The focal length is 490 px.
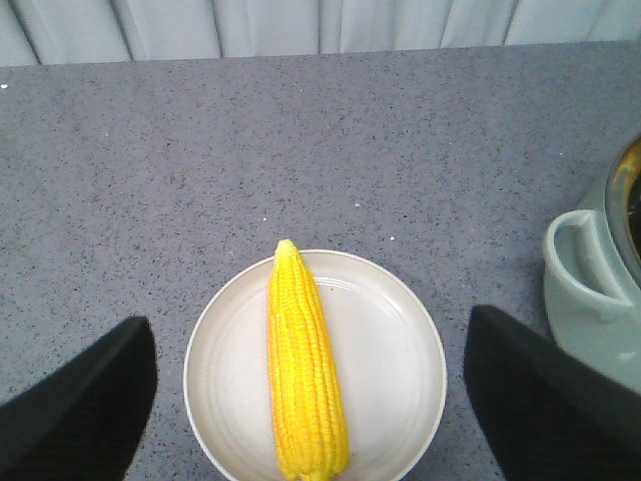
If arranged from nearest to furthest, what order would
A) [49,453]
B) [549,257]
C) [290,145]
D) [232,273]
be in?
[49,453]
[549,257]
[232,273]
[290,145]

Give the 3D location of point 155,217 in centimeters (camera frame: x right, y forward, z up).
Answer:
(-15.3, 49.7, 0.3)

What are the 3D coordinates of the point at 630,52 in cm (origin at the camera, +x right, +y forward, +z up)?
(41.0, 63.6, 21.5)

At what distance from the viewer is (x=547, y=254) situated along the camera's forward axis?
0.32 meters

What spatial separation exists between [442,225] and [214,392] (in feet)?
0.84

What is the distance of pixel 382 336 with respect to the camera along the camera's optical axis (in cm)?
40.5

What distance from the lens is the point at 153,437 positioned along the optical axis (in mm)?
371

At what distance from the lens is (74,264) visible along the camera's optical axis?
46.6 centimetres

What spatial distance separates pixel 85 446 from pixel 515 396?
7.7 centimetres

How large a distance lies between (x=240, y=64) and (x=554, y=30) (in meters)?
0.41

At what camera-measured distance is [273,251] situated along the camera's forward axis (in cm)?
46.9

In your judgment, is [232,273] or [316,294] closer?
[316,294]

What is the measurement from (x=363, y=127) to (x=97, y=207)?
298mm

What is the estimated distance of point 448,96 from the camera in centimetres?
59.6

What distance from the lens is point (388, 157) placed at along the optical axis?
538 millimetres

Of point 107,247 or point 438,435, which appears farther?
point 107,247

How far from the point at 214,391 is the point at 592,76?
0.57 m

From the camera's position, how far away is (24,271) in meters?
0.46

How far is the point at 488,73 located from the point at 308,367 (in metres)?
0.45

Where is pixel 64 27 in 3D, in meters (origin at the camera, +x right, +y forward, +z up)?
(-0.301, 0.617, 0.239)

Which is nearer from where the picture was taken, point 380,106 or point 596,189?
point 596,189

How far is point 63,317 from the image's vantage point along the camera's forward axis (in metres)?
0.43

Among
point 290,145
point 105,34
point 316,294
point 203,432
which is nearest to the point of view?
point 203,432
